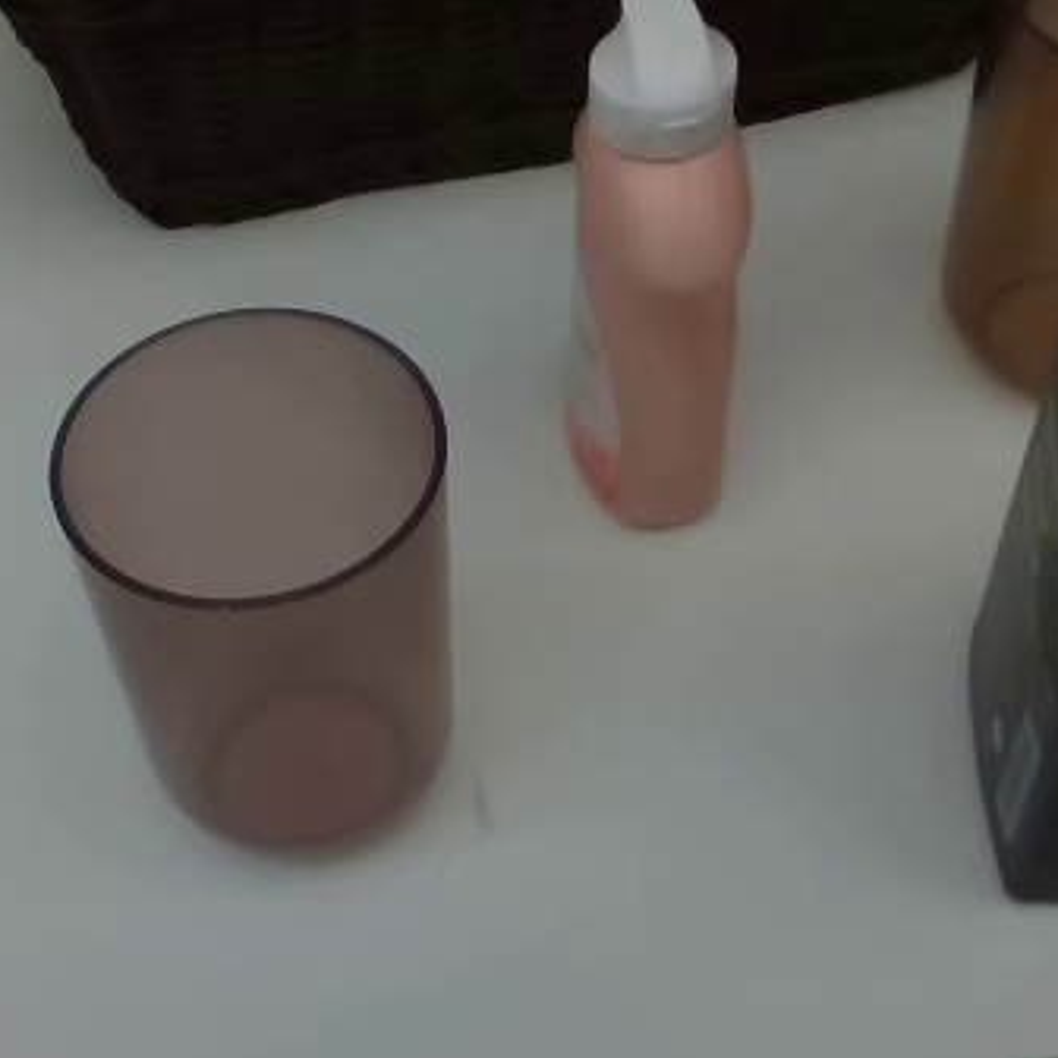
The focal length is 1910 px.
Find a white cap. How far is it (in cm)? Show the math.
Pixel: (665, 70)
Edge pixels: (590, 69), (735, 69)
Size in pixels = 735 - 590 = 145 px
Real size ≈ 2.7 cm
Distance from the camera = focal length × real size / size in pixels = 1910 × 2.7 / 145 = 35.6 cm
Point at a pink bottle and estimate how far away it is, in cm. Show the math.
Pixel: (665, 187)
Edge pixels: (581, 253), (742, 257)
Size in pixels = √((742 - 581)² + (257 - 253)²) = 161 px
Real size ≈ 3.2 cm
Distance from the camera = focal length × real size / size in pixels = 1910 × 3.2 / 161 = 38.0 cm
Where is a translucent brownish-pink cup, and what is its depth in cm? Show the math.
Pixel: (250, 461)
Edge pixels: (246, 313), (255, 842)
Size in pixels = √((255 - 246)² + (842 - 313)²) = 529 px
Real size ≈ 11.0 cm
Distance from the camera = focal length × real size / size in pixels = 1910 × 11.0 / 529 = 39.7 cm
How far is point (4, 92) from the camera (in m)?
0.56
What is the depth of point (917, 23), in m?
0.51
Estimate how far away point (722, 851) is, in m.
0.41
